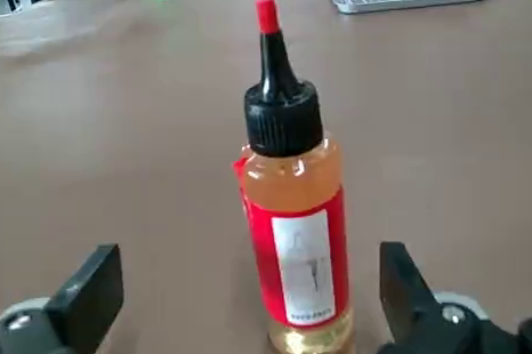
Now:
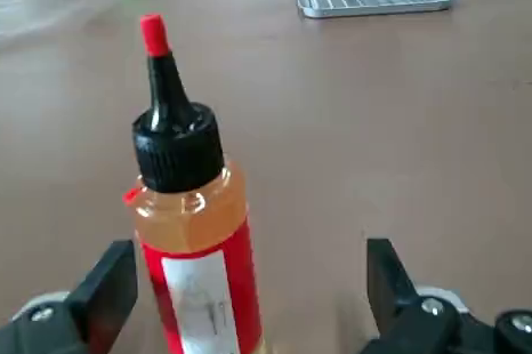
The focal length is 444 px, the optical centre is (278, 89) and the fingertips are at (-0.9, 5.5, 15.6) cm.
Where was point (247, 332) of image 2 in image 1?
[340, 291]
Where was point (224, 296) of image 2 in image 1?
[326, 253]
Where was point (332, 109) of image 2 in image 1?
[378, 98]
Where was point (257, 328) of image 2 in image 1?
[346, 289]
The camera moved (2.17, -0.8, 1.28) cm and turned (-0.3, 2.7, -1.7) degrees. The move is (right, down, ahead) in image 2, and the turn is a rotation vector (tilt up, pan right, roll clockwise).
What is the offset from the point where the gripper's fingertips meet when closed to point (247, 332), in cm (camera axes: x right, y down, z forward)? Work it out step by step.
In image 1: (340, 291)
Lens distortion: small
Corrected for the turn = (340, 291) rotated by (0.3, -2.7, 1.7) degrees = (313, 289)
Disparity in x = 313 − 247 = 66 px
Pixels from centre = 313 − 278 = 35 px
Depth = (focal length × move right − pixels from centre × move ahead) / disparity = (444 × 2.17 − 35 × 1.28) / 66 = (963.48 − 44.8) / 66 = 918.68 / 66 = 13.9 cm
Right of the camera = (x − centre x) × depth / focal length = (247 − 278) × 13.9 / 444 = -1.0 cm
Down from the camera = (y − centre y) × depth / focal length = (332 − 89) × 13.9 / 444 = 7.6 cm
From the fingertips = (right, down, depth) − fingertips = (-1.0, 7.6, 13.9) − (-0.9, 5.5, 15.6) = (-0.1, 2.1, -1.7) cm
Between the fingers? no
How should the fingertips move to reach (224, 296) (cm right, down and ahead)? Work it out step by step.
In image 1: (326, 253)
Lens distortion: small
Corrected for the turn = (326, 253) rotated by (0.3, -2.7, 1.7) degrees = (300, 251)
Disparity in x = 300 − 224 = 76 px
Pixels from centre = 300 − 278 = 22 px
Depth = (focal length × move right − pixels from centre × move ahead) / disparity = (444 × 2.17 − 22 × 1.28) / 76 = (963.48 − 28.16) / 76 = 935.32 / 76 = 12.3 cm
Right of the camera = (x − centre x) × depth / focal length = (224 − 278) × 12.3 / 444 = -1.5 cm
Down from the camera = (y − centre y) × depth / focal length = (296 − 89) × 12.3 / 444 = 5.7 cm
From the fingertips = (right, down, depth) − fingertips = (-1.5, 5.7, 12.3) − (-0.9, 5.5, 15.6) = (-0.6, 0.2, -3.3) cm
Between the fingers? maybe
